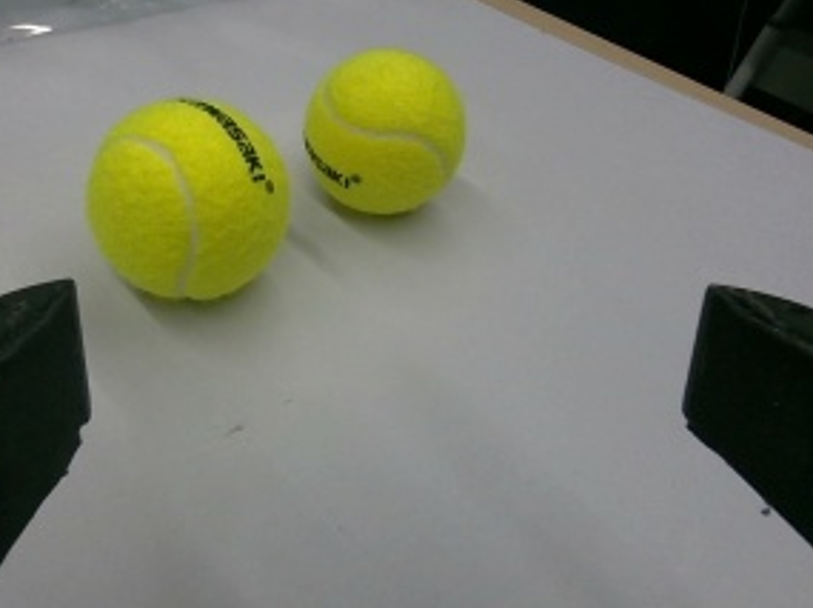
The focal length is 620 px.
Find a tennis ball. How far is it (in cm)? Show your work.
Position in the image: (189, 172)
Edge pixels: (89, 198), (286, 198)
Span in the image = 286 - 89 = 197 px
Real span ≈ 6.0 cm
Depth = focal length × real span / span in the image = 620 × 6.0 / 197 = 18.9 cm
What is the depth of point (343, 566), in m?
0.164
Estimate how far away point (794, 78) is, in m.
1.380
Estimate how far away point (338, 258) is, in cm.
24.9
